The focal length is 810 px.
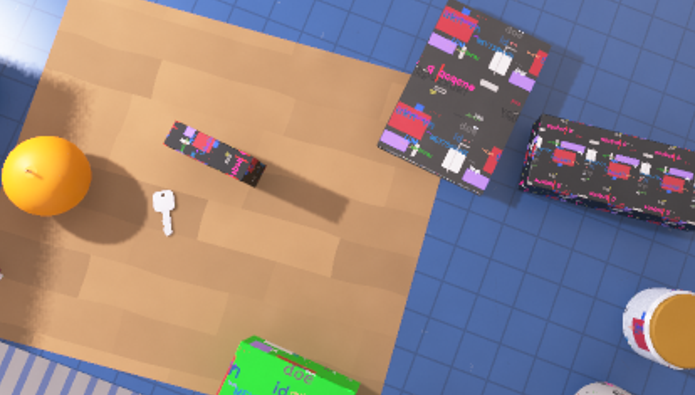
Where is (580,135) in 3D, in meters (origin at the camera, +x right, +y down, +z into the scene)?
(0.247, -0.065, 0.833)

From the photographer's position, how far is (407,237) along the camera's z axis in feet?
2.982

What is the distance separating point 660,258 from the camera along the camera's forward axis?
885mm

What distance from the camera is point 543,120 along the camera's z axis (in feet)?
2.746

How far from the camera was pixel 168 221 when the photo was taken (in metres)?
0.928

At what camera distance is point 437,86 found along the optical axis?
89.4cm

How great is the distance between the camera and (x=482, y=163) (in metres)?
0.883

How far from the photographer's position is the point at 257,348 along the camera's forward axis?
84.1 centimetres

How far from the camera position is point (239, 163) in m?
0.854

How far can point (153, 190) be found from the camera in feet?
3.066
